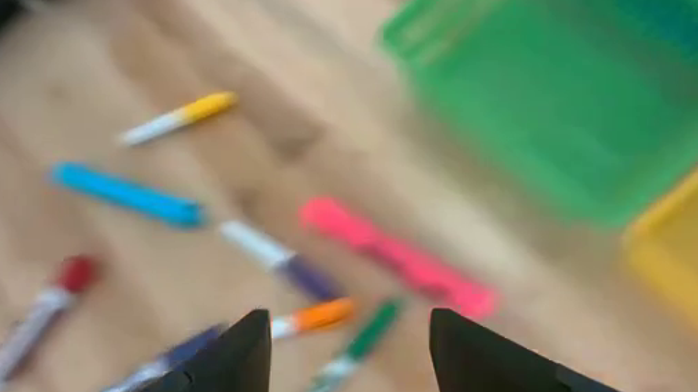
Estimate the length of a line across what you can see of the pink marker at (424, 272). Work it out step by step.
Real span ~ 12.1 cm
Edges: (306, 204), (491, 311)
Span in pixels = sqrt((491 - 306)**2 + (311 - 204)**2) = 214 px
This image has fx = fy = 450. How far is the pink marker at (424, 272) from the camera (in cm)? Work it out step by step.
Depth = focal length * real span / span in pixels = 450 * 12.1 / 214 = 25.4 cm
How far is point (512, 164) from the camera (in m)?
0.244
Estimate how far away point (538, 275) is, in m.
0.248
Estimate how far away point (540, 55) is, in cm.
26.8
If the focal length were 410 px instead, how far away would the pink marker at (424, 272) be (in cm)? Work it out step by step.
Depth = focal length * real span / span in pixels = 410 * 12.1 / 214 = 23.2 cm
